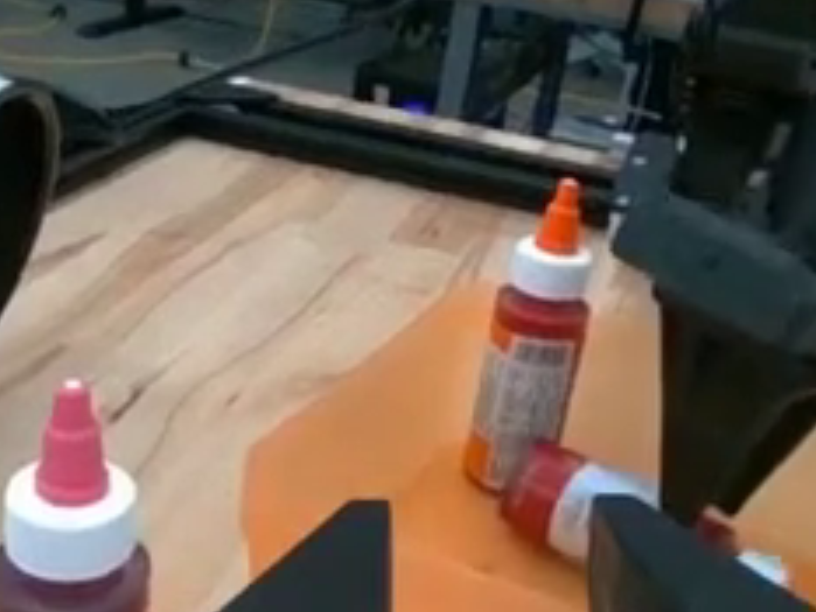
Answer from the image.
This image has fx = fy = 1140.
Operator: Could you tell me whether the upright orange bottle at x=537, y=347 would fit into a gap 2 centimetres wide? Reply YES or NO.
Robot: NO
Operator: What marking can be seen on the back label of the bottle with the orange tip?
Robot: It has a barcode above a block of small print.
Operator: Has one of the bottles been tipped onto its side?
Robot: Yes, one is lying down
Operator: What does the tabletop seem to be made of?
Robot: Wood
